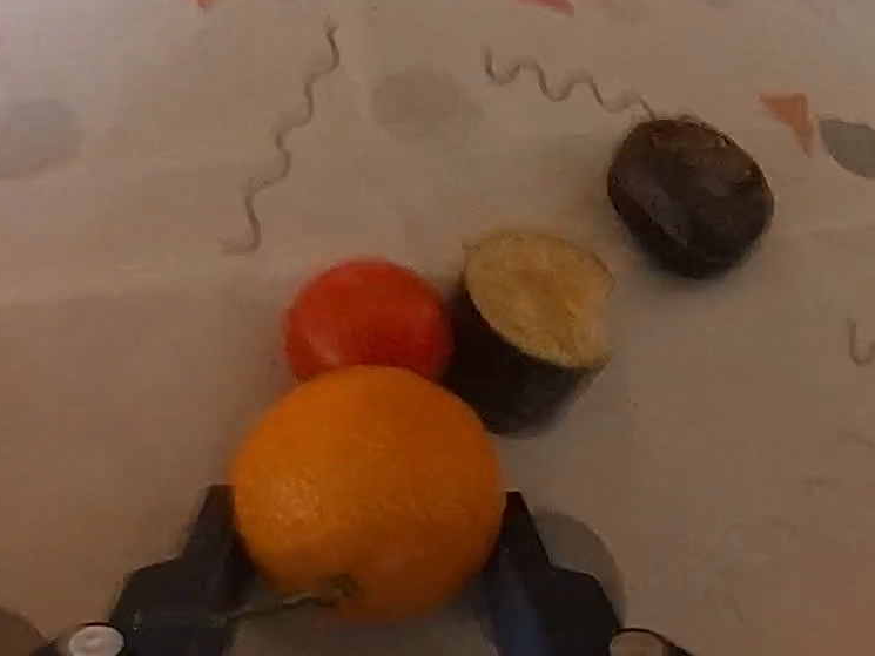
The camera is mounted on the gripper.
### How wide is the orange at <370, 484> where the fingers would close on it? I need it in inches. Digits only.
1.6

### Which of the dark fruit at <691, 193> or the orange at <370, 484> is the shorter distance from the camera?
orange

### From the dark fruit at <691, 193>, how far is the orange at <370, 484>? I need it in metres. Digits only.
0.108

